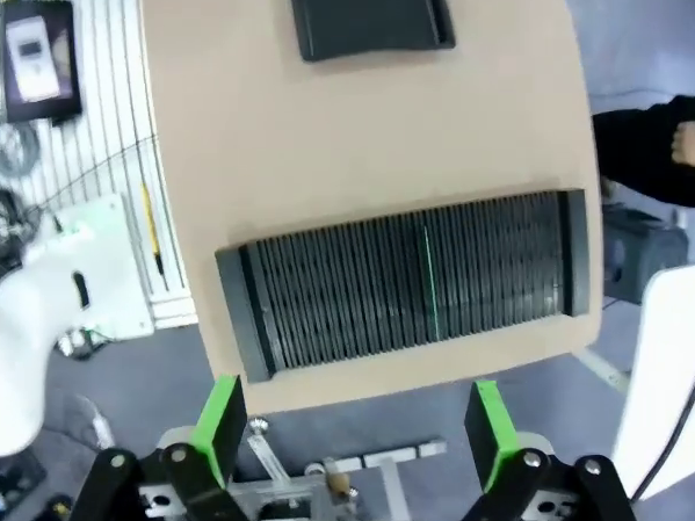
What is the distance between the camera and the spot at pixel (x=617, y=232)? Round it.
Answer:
About 1.2 m.
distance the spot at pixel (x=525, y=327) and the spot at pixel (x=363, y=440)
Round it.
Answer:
About 1.3 m, straight-line.
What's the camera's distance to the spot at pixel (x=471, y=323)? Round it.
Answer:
Its depth is about 0.5 m.
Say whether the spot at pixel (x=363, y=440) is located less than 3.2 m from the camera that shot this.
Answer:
yes
